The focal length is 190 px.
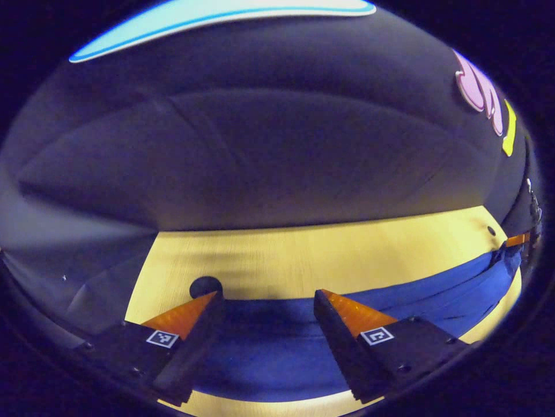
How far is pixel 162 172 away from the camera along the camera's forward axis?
0.166m

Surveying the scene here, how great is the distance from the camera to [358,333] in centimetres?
7.1

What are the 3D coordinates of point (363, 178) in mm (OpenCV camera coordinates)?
(107, -43, 209)

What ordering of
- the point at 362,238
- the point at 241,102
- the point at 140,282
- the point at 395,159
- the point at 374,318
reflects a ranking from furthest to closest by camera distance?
1. the point at 362,238
2. the point at 140,282
3. the point at 395,159
4. the point at 241,102
5. the point at 374,318

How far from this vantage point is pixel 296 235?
0.330 meters

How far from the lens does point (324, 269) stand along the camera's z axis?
0.895ft

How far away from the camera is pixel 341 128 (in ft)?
0.472

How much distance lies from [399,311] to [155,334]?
30.3 centimetres

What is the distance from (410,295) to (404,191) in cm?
19.3

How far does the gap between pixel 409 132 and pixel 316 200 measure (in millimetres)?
158

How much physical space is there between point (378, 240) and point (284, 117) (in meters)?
0.303

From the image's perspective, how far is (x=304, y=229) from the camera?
0.339 meters

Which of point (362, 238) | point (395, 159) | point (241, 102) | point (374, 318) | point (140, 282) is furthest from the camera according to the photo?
point (362, 238)

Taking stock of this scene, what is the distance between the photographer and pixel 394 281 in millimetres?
242

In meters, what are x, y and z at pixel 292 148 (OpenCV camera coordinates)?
(0.014, -0.063, 0.163)

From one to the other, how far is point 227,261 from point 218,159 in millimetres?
196

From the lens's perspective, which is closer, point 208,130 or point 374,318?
point 374,318

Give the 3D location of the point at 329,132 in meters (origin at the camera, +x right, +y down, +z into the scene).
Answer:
(0.047, -0.076, 0.148)

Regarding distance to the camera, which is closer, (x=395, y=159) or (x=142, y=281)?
(x=395, y=159)

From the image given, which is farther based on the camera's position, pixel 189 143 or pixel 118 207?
pixel 118 207

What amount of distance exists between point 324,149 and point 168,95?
0.483ft

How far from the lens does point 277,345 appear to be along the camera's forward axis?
0.171m

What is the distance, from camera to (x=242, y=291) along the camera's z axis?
0.244 metres
